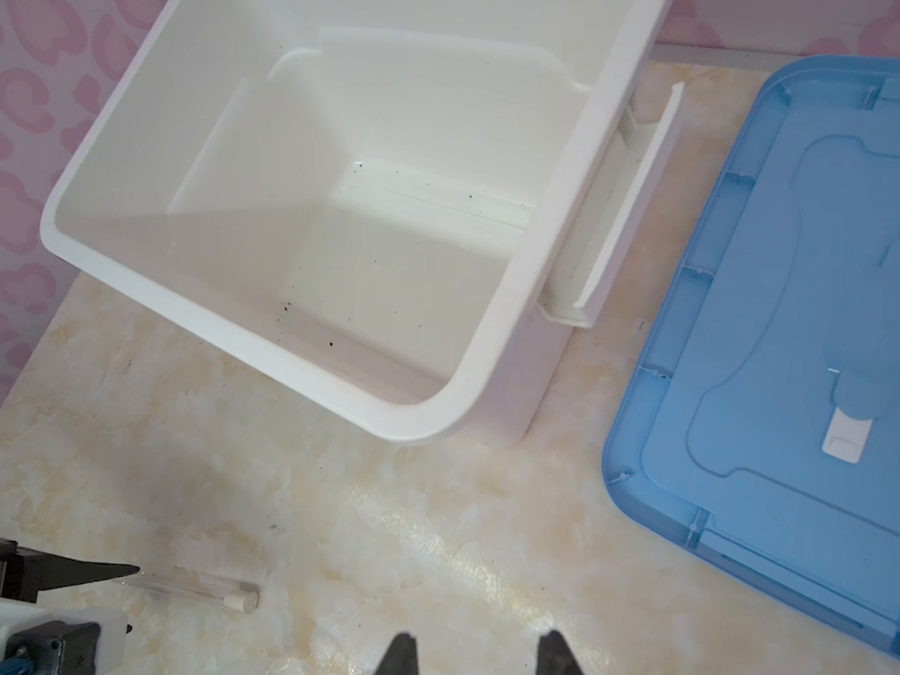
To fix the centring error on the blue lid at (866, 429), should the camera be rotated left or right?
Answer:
right
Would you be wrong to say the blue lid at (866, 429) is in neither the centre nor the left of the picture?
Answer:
no
